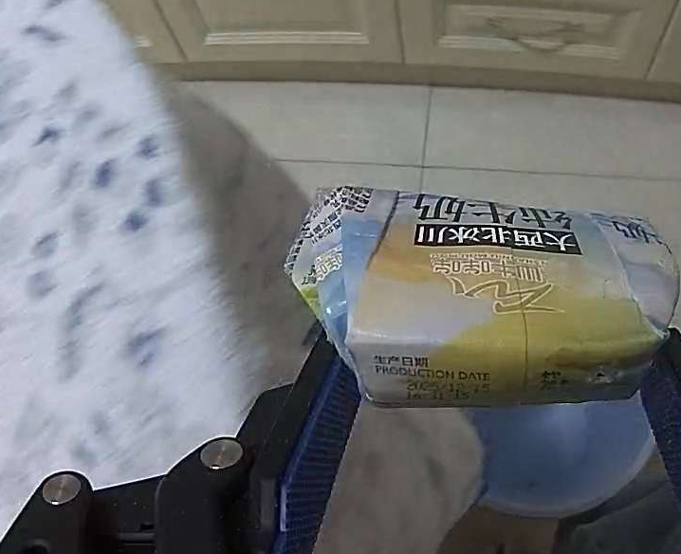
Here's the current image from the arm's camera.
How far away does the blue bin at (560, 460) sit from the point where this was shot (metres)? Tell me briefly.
It's about 0.72 metres away.
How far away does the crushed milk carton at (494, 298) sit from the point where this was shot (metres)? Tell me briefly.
It's about 0.10 metres away.
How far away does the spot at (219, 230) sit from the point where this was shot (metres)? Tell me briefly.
It's about 0.17 metres away.
